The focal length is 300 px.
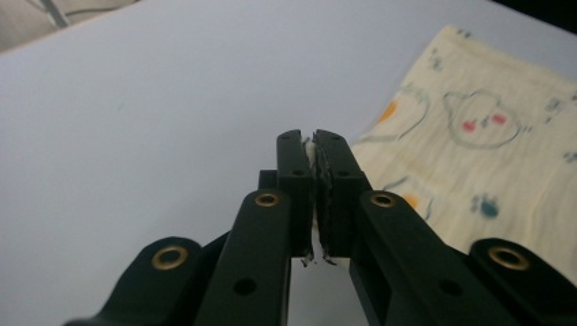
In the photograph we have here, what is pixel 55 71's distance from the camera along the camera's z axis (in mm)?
244

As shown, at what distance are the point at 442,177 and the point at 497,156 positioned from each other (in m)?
0.046

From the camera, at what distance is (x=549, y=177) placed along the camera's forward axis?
0.195 m

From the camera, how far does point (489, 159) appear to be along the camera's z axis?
20.2cm

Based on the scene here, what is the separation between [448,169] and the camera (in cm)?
19.7

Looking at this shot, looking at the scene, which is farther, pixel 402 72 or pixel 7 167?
pixel 402 72

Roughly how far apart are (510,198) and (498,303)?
0.174 m

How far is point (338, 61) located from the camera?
0.254m

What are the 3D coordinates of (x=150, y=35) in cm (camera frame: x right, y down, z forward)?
(-12.8, -11.8, 27.1)

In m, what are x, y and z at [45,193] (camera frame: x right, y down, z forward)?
(-0.151, 0.019, 0.182)

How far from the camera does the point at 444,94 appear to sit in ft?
0.764

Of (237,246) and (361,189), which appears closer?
(237,246)

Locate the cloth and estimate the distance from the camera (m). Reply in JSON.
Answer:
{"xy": [478, 155], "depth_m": 0.203}

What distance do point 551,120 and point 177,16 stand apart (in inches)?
13.11

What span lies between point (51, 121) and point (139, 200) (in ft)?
0.340

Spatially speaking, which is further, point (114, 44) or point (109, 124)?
point (114, 44)

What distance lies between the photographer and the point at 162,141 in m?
0.206

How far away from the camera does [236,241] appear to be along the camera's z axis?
0.063 metres
